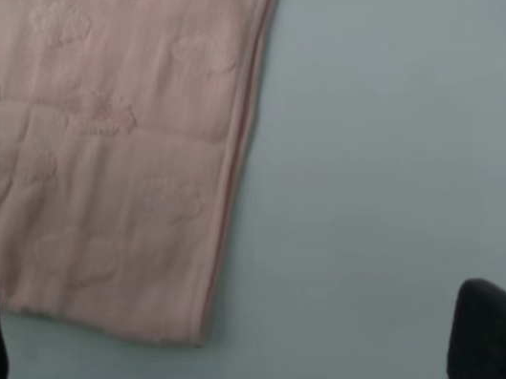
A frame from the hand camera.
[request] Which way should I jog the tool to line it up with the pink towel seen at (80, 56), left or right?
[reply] Left.
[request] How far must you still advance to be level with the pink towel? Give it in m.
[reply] 0.256 m.
